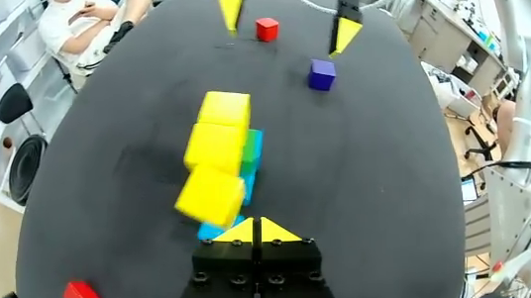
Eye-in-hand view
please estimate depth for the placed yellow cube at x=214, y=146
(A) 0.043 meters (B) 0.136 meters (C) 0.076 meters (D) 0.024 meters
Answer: (B) 0.136 meters
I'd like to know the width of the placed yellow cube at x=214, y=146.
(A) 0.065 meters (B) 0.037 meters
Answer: (B) 0.037 meters
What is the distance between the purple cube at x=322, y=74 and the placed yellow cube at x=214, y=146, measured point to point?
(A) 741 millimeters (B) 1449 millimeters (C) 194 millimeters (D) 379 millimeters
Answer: (C) 194 millimeters
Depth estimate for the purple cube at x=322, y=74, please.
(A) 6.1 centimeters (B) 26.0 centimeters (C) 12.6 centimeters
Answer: (B) 26.0 centimeters
